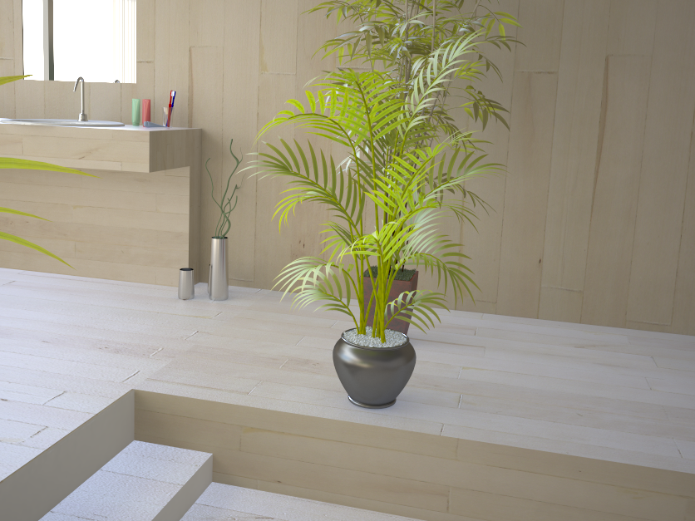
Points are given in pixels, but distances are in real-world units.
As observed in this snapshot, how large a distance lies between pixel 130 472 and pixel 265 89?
1929mm

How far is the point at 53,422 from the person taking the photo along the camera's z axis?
2073mm

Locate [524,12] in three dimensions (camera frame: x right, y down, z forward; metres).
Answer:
(0.76, -1.06, 3.12)

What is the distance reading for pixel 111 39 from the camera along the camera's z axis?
11.7ft

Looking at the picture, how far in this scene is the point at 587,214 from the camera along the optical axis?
3222 millimetres

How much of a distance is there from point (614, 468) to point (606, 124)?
1.63 metres

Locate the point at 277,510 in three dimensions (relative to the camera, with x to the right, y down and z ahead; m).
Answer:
(-0.21, 0.73, 2.19)

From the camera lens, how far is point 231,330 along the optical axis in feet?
9.76

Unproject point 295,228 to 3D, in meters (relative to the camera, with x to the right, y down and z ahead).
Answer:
(-0.25, -0.16, 3.54)

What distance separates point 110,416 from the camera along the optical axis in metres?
2.21

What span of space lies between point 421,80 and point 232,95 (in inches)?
61.0

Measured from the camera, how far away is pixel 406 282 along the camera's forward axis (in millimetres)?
2801

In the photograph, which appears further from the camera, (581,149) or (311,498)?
(581,149)

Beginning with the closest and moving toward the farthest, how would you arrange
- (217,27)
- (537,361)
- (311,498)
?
(311,498) → (537,361) → (217,27)

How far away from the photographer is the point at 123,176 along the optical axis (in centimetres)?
355

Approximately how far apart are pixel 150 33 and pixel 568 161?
6.77 feet

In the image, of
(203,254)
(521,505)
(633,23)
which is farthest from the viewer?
(203,254)

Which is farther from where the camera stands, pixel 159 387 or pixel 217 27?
pixel 217 27

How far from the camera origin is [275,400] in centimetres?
230

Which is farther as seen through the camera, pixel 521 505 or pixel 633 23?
pixel 633 23

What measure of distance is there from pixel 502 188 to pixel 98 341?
1818 millimetres

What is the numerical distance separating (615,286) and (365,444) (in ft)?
5.24

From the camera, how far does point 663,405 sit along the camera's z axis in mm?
2438
